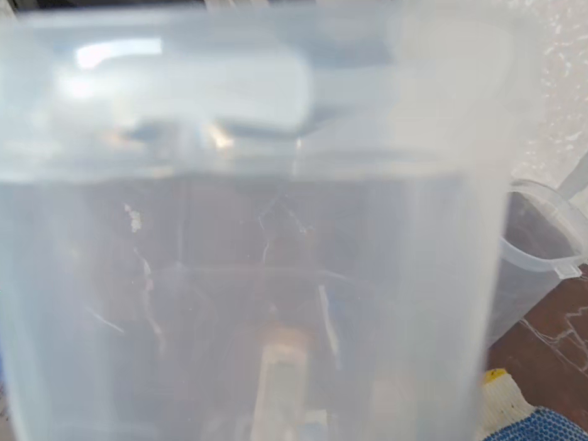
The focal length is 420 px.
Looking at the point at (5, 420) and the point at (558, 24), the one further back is the point at (558, 24).
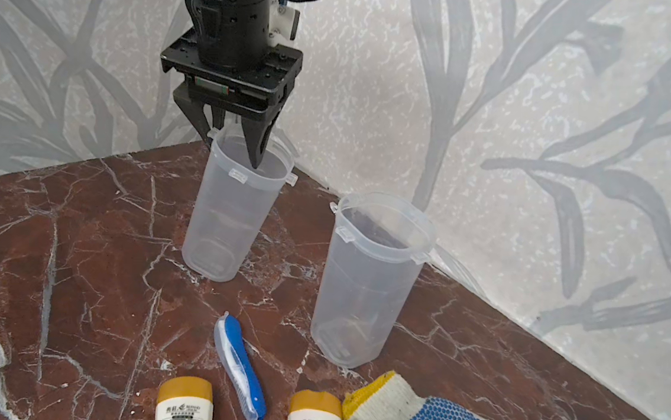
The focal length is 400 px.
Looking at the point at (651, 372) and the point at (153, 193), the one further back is the point at (153, 193).
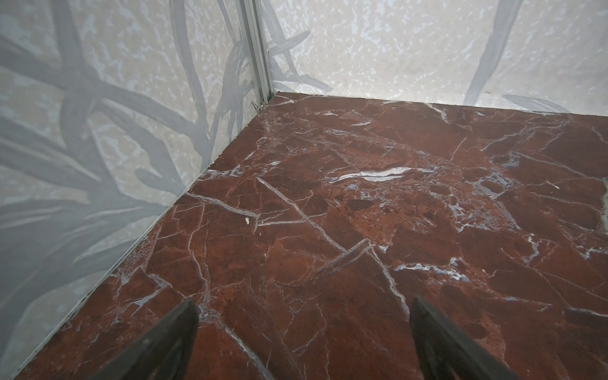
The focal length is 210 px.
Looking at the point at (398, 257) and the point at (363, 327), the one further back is the point at (398, 257).
